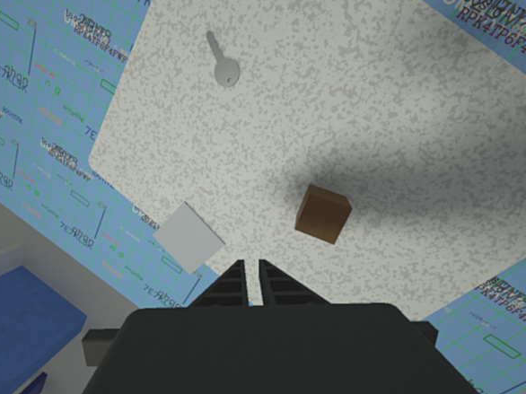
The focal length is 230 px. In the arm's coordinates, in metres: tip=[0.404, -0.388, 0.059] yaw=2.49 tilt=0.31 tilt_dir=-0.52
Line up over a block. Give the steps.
Block: pixel (322, 214)
Going straight down, the gripper lands at: (276, 204)
Offset right in the picture ≈ 0.045 m
Offset up in the picture ≈ 0.008 m (as if seen from straight overhead; perspective puts the point's pixel below the landing spot)
Picture right, in the arm's axes = (cos(yaw), sin(yaw)) = (cos(2.49), sin(2.49)) = (-0.795, 0.606)
Picture up, in the arm's axes = (-sin(yaw), cos(yaw)) = (-0.606, -0.795)
Move = offset right × picture right + offset up × picture up = 0.045 × (-0.795, 0.606) + 0.008 × (-0.606, -0.795) = (-0.041, 0.021) m
Goal = tip + move = (0.404, -0.388) + (-0.041, 0.021) = (0.363, -0.367) m
Distance to move = √((-0.041)² + 0.021²) = 0.046 m
Lined up already (within 0.02 m)? 0.046 ≥ 0.02, so no
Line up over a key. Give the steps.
Key: pixel (223, 65)
Going straight down, the gripper lands at: (276, 204)
Offset right in the picture ≈ -0.057 m
Offset up in the picture ≈ 0.140 m
Picture right, in the arm's axes = (cos(yaw), sin(yaw)) = (cos(2.49), sin(2.49)) = (-0.795, 0.606)
Picture up, in the arm's axes = (-sin(yaw), cos(yaw)) = (-0.606, -0.795)
Move = offset right × picture right + offset up × picture up = -0.057 × (-0.795, 0.606) + 0.140 × (-0.606, -0.795) = (-0.040, -0.146) m
Goal = tip + move = (0.404, -0.388) + (-0.040, -0.146) = (0.364, -0.534) m
Distance to move = √((-0.040)² + (-0.146)²) = 0.151 m
Lined up already (within 0.02 m)? 0.151 ≥ 0.02, so no
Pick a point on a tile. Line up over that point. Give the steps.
Tile: pixel (188, 238)
Going straight down, the gripper lands at: (276, 204)
Offset right in the picture ≈ -0.108 m
Offset up in the picture ≈ -0.053 m
Picture right, in the arm's axes = (cos(yaw), sin(yaw)) = (cos(2.49), sin(2.49)) = (-0.795, 0.606)
Picture up, in the arm's axes = (-sin(yaw), cos(yaw)) = (-0.606, -0.795)
Move = offset right × picture right + offset up × picture up = -0.108 × (-0.795, 0.606) + (-0.053) × (-0.606, -0.795) = (0.118, -0.023) m
Goal = tip + move = (0.404, -0.388) + (0.118, -0.023) = (0.522, -0.411) m
Distance to move = √(0.118² + (-0.023)²) = 0.120 m
Lined up already (within 0.02 m)? 0.120 ≥ 0.02, so no
